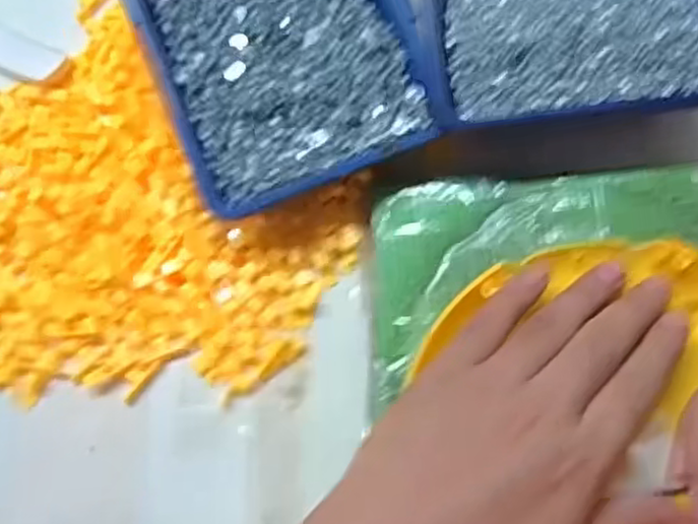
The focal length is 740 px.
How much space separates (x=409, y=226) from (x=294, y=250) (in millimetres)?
59

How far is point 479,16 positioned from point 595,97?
6.7cm

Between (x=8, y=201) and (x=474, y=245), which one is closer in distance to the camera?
(x=474, y=245)

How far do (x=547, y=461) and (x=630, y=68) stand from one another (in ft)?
0.595

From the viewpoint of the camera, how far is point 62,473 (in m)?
0.374

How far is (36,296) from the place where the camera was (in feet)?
1.254

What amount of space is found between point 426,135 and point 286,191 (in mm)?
71

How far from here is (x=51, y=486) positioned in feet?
1.229

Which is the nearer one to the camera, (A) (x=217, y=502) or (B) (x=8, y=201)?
(A) (x=217, y=502)

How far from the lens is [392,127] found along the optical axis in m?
0.348

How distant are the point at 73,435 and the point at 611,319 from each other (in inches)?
10.22

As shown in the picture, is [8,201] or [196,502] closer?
[196,502]

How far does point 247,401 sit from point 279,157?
0.388 feet

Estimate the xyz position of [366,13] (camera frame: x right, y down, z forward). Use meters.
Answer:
(0.009, -0.122, 0.363)

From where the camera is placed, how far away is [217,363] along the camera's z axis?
0.370 m

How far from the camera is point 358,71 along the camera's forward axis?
356 mm

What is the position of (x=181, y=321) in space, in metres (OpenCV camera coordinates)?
(-0.081, 0.029, 0.373)

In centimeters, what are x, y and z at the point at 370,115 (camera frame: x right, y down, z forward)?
(1.1, -7.0, 35.2)

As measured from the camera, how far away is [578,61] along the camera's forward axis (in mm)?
328

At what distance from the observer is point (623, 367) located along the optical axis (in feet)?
0.937

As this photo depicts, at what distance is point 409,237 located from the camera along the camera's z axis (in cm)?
35.7
